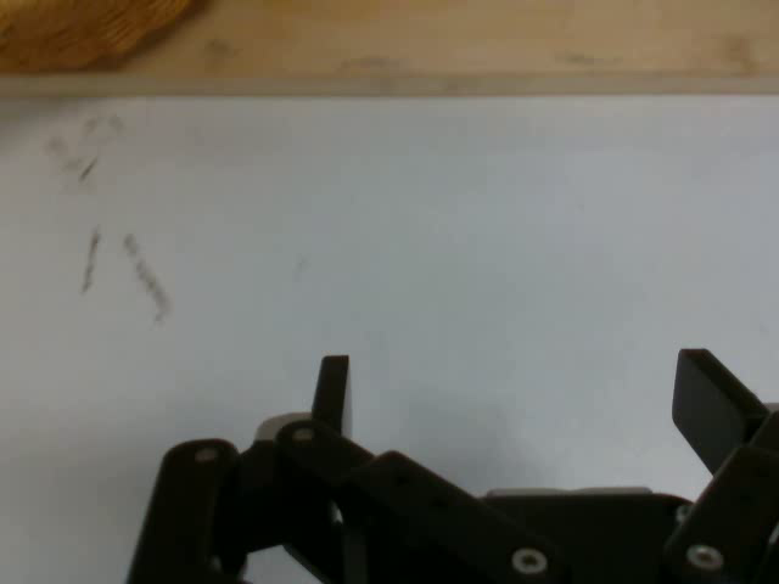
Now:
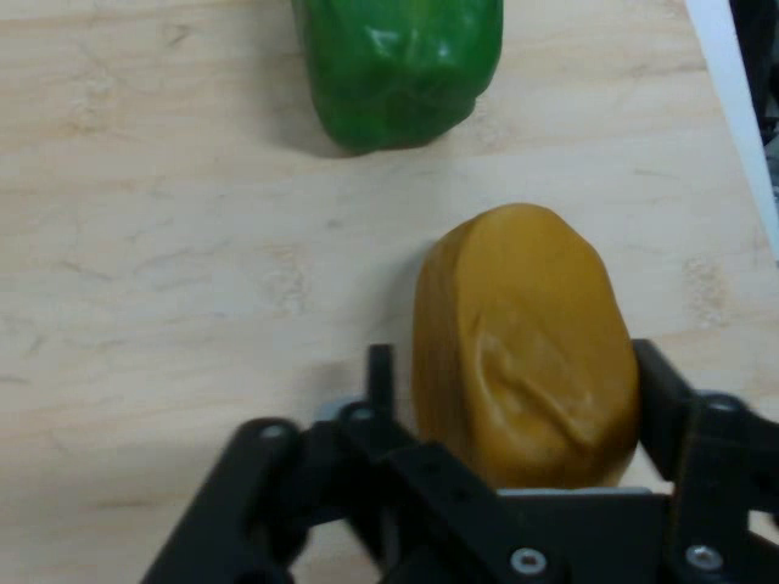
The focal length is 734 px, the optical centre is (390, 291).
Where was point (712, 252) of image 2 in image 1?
out of view
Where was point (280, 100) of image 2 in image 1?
out of view
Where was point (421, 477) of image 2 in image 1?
on the gripper
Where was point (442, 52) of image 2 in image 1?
out of view
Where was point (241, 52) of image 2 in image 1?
out of view
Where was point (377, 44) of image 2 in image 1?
out of view
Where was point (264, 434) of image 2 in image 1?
on the gripper
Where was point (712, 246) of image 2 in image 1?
out of view
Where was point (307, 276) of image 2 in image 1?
out of view
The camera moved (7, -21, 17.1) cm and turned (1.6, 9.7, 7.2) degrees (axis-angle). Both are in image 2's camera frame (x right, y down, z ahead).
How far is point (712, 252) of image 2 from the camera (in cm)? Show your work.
In image 1: out of view, so can't triangulate
Depth by eye ≈ 22.7 cm
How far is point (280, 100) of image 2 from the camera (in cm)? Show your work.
In image 1: out of view, so can't triangulate
Depth by eye ≈ 22.7 cm
